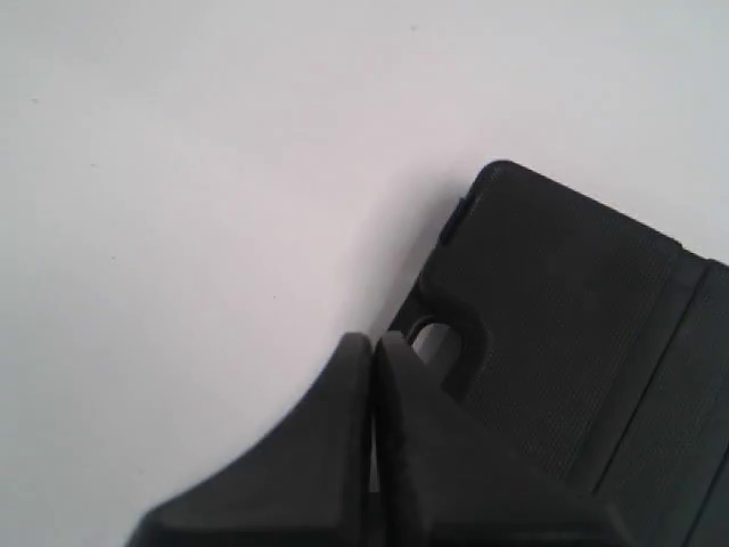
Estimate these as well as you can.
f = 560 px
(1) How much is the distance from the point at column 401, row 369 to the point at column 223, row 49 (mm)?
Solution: 324 mm
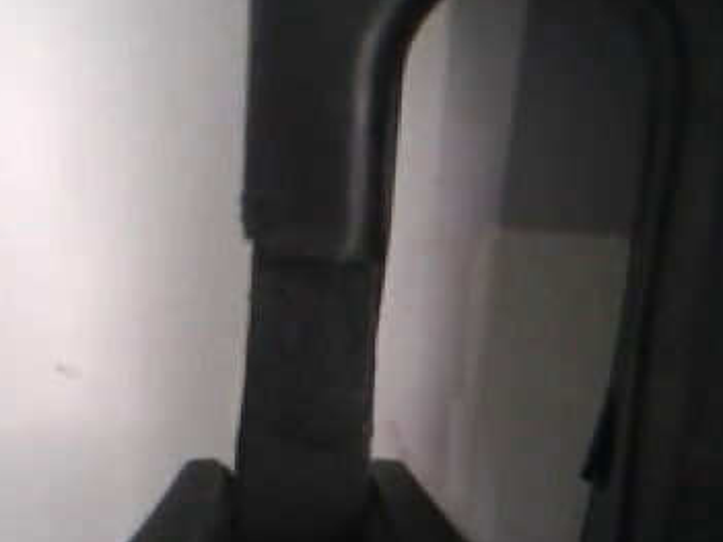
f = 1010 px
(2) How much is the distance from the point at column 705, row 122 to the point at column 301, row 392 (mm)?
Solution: 47 mm
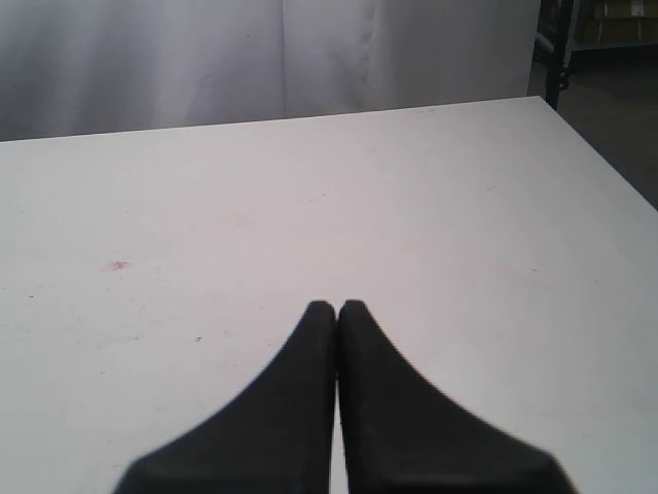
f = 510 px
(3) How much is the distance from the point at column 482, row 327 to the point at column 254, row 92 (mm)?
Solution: 540 mm
